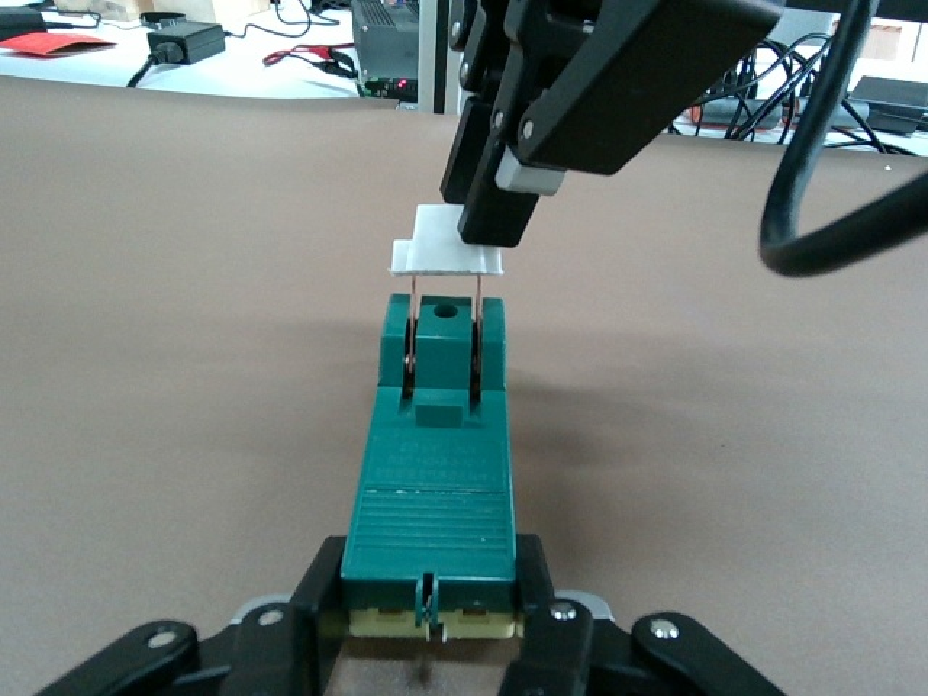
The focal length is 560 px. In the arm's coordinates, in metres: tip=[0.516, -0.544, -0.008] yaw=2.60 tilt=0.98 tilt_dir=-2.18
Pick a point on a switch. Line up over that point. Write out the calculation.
Switch: pixel (435, 479)
Spot straight below the gripper: (433, 566)
Gap right in the image ≈ -0.001 m
Gap up in the image ≈ 0.010 m
Image right, in the arm's axes = (cos(yaw), sin(yaw)) = (cos(2.60), sin(2.60)) = (-0.857, 0.516)
Image up, in the arm's axes = (-sin(yaw), cos(yaw)) = (-0.516, -0.857)
Move = gap right · image right + gap up · image up = -0.001 · (-0.857, 0.516) + 0.010 · (-0.516, -0.857) = (-0.004, -0.009) m
Goal = tip + move = (0.516, -0.544) + (-0.004, -0.009) = (0.512, -0.553) m
Distance to move = √((-0.004)² + (-0.009)²) = 0.010 m
Lined up to begin with (within 0.02 m)? 0.010 < 0.02, so yes
